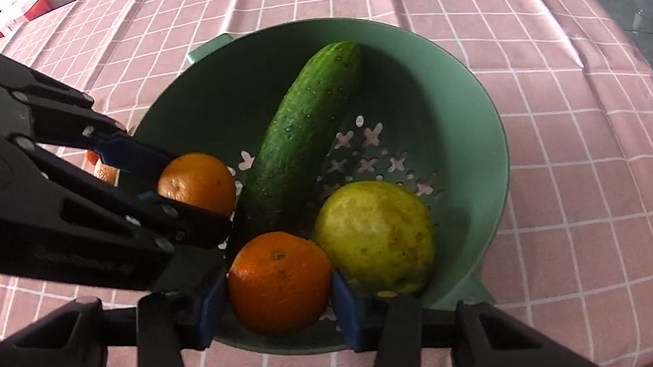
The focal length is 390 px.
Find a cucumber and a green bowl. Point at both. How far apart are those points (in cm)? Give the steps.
Cucumber: at (299, 137), depth ≈ 21.2 cm
Green bowl: at (422, 125), depth ≈ 23.0 cm
Offset in the image plane ≈ 7.9 cm
Depth offset = 23.0 - 21.2 = 1.8 cm
Total distance = √(offset in the image plane² + depth offset²) = √(7.9² + 1.8²) = 8.1 cm
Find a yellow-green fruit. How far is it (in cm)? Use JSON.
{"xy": [373, 228], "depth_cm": 16.9}
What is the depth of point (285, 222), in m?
0.214
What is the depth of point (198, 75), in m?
0.235
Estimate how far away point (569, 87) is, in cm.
25.1
